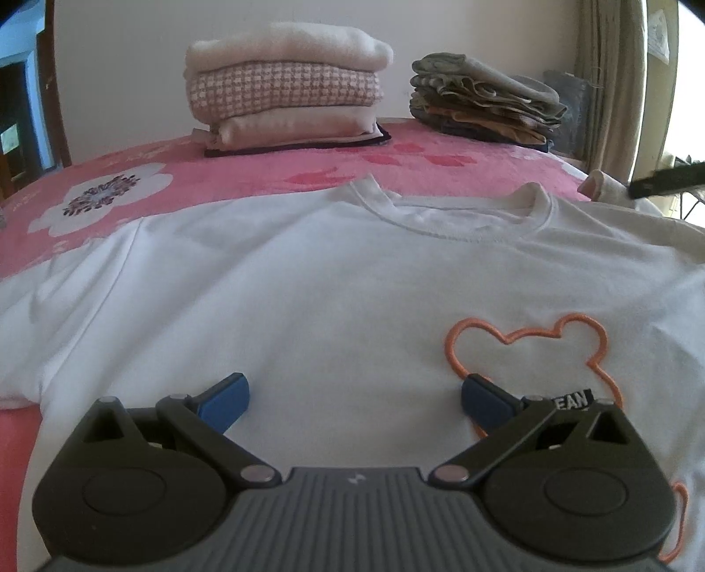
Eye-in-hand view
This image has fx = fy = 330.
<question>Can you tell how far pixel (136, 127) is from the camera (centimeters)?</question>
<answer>111.4 cm</answer>
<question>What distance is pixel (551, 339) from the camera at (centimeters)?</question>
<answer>16.5 cm</answer>
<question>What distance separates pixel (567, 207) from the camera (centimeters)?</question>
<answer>27.6 cm</answer>
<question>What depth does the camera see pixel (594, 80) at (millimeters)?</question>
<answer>928 mm</answer>
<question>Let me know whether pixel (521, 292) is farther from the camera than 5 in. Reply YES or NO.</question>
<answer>YES</answer>
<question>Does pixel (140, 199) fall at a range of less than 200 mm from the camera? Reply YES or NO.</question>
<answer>NO</answer>
